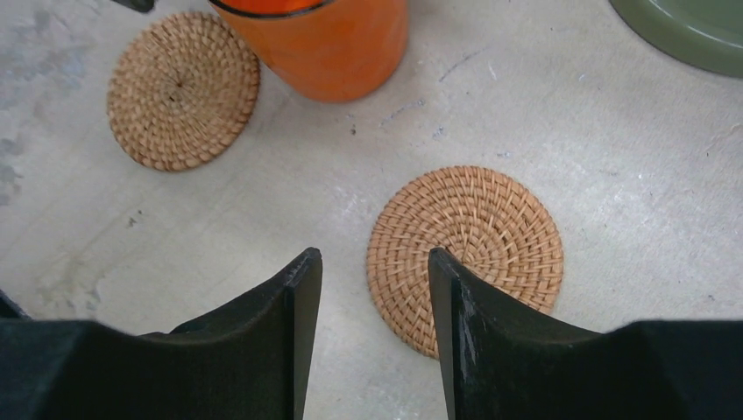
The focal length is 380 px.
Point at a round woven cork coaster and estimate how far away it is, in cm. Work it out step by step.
Location: (465, 210)
Endpoints: (370, 290), (550, 217)
Size in pixels = sqrt((550 - 370)^2 + (290 - 217)^2) = 194 px
True size: about 9.9 cm
Depth = focal length * true size / size in pixels = 380 * 9.9 / 194 = 19.4 cm
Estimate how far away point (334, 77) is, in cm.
19.1
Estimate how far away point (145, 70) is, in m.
0.247
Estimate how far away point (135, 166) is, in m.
0.244
